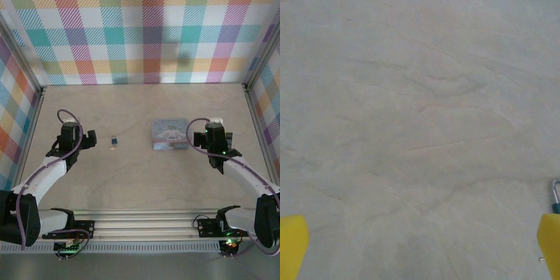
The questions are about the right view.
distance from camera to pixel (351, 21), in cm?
32.2 centimeters.
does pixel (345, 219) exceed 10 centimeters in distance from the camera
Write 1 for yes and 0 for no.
1
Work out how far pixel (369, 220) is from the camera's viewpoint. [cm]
Looks like 20.8 centimeters.
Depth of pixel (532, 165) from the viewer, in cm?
I'd say 23.3 centimeters.
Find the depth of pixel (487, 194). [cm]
Roughly 22.0 centimeters.
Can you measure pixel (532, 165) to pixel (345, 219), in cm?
About 19.1 centimeters apart.
